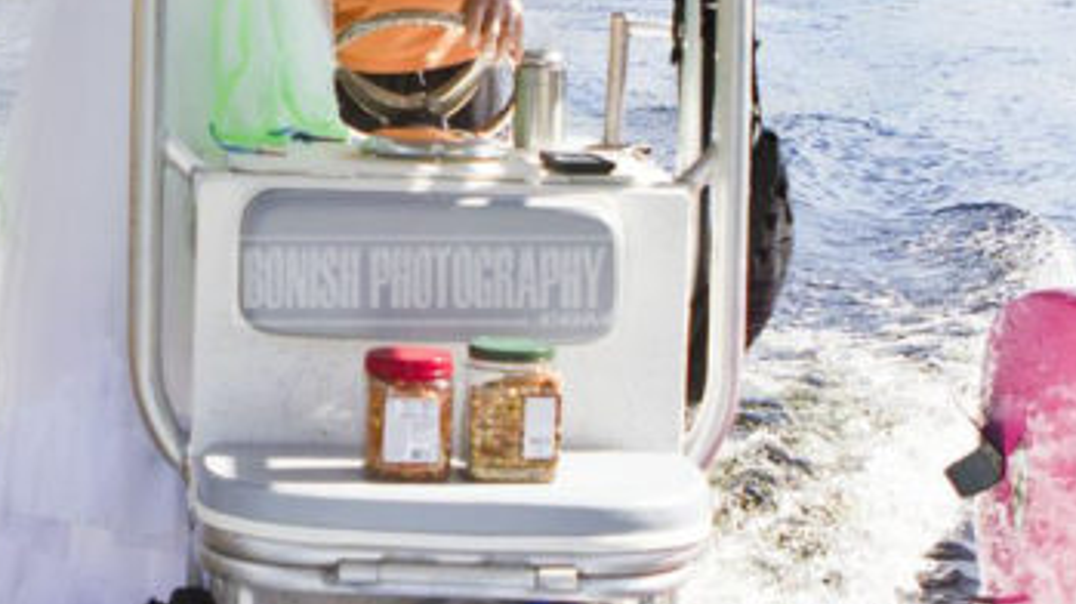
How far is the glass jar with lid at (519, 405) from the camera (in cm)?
256.2
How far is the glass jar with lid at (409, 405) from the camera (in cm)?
255.3
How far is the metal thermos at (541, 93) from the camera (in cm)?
286.3
